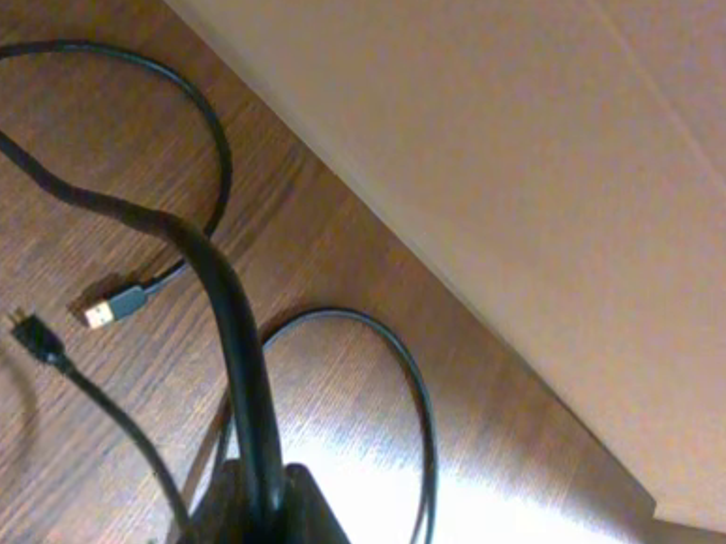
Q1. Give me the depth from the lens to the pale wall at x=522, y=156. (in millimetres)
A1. Roughly 318 mm from the viewpoint.

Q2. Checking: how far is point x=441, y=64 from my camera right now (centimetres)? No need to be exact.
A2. Approximately 30 cm.

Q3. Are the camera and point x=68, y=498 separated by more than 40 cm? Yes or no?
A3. No

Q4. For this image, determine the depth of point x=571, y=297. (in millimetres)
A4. Somewhere near 384 mm.

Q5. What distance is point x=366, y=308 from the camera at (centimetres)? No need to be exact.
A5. That's 40 cm.

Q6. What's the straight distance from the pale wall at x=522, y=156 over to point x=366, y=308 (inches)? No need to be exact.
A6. I get 5 in.

